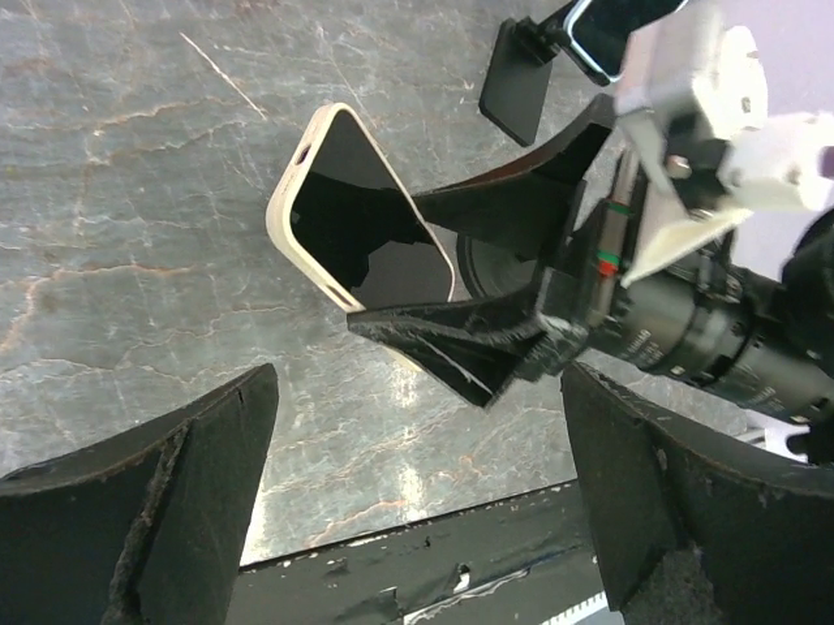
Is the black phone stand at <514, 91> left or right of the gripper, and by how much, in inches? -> Right 3.5 in.
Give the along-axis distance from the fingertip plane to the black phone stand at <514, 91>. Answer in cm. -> 39.7 cm.
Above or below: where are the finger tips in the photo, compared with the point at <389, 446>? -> Above.
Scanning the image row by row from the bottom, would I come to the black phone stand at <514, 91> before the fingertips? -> No.
